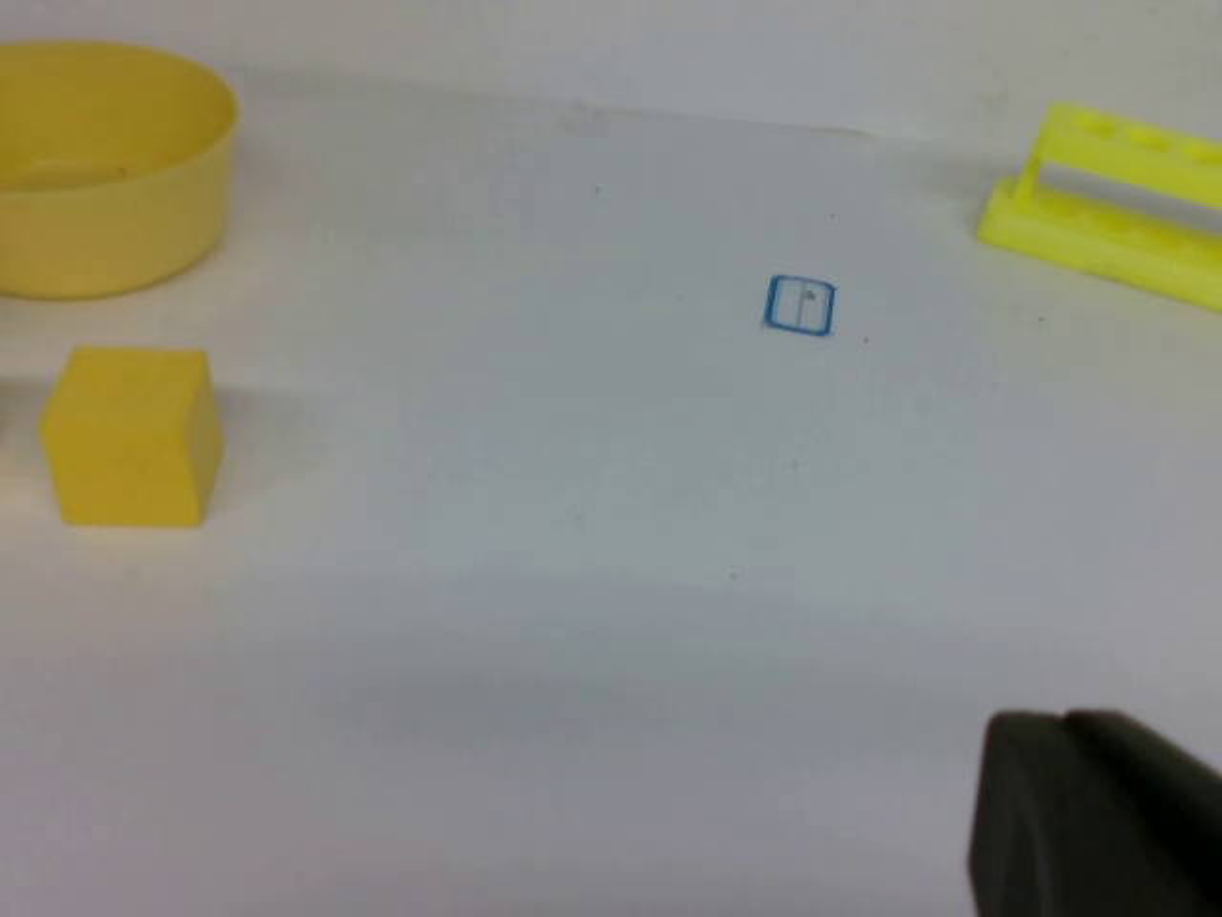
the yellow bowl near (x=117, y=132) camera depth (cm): 46.2
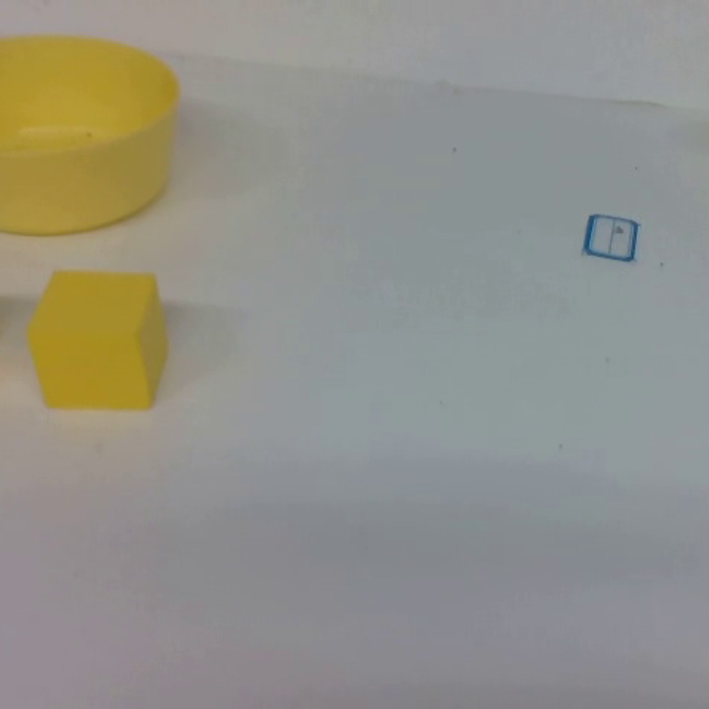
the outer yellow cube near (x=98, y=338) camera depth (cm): 30.7
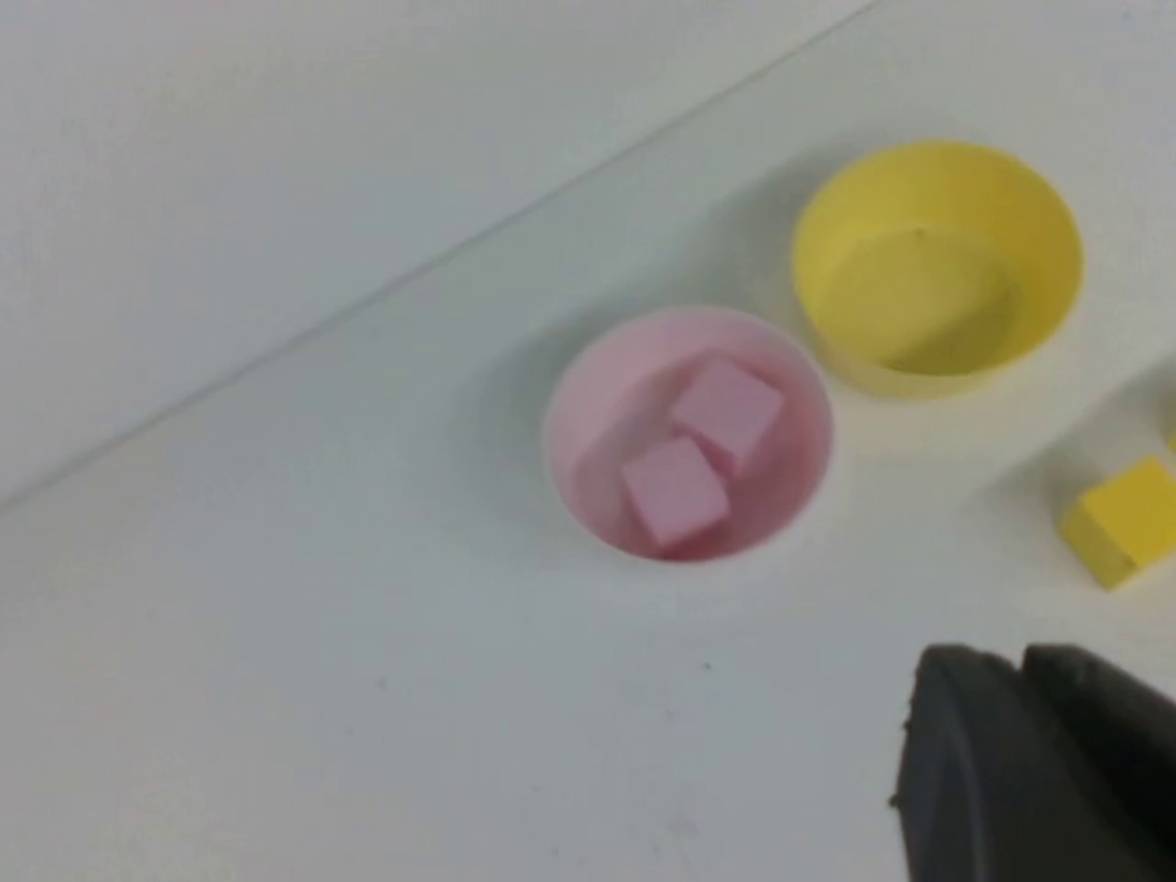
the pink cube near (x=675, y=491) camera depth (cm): 47.7
